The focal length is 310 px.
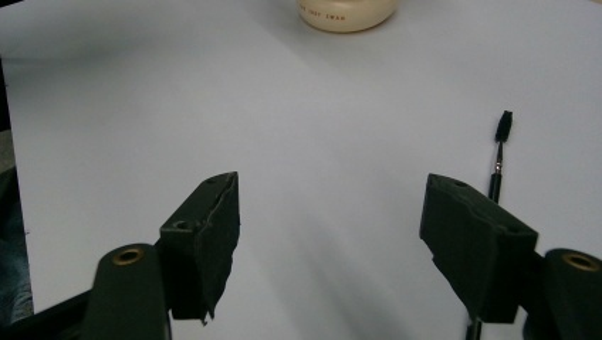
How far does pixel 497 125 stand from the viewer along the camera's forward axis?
211 millimetres

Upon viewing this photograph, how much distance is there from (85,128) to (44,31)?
0.218 meters

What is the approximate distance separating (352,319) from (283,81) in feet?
0.639

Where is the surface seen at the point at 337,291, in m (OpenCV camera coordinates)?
(0.019, 0.063, 0.161)

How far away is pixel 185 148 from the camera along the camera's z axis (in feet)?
0.774

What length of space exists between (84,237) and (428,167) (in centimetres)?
22.7

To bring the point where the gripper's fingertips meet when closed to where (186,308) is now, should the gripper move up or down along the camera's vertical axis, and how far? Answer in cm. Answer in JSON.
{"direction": "down", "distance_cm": 2.6}

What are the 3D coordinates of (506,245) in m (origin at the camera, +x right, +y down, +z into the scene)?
(0.045, 0.017, 0.067)

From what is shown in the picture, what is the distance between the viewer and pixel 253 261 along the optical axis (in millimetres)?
176

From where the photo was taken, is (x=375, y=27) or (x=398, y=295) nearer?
(x=398, y=295)

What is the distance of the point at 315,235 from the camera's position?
180 mm

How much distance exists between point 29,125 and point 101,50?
0.115m

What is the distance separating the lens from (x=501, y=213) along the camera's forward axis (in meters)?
0.075

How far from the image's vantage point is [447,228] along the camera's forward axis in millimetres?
87

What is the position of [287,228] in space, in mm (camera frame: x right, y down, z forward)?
(-8, 35, 186)

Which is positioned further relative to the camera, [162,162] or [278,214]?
[162,162]

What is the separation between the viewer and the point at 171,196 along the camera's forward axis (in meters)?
0.211

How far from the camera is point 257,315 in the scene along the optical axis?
15.9 centimetres

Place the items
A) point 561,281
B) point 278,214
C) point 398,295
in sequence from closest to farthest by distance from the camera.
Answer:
point 561,281 < point 398,295 < point 278,214

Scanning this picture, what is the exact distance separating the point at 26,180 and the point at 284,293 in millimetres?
220

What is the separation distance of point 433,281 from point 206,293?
12.7cm

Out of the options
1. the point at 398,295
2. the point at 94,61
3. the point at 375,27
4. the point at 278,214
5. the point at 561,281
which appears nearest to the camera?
the point at 561,281

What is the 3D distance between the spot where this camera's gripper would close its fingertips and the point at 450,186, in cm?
4.2

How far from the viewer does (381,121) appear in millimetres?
227

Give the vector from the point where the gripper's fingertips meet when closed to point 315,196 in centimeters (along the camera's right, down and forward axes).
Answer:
(0.1, 1.0, 8.4)

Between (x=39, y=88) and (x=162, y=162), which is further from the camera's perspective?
(x=39, y=88)

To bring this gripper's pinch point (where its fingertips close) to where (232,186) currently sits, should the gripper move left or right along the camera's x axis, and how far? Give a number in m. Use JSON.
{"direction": "left", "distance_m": 0.029}
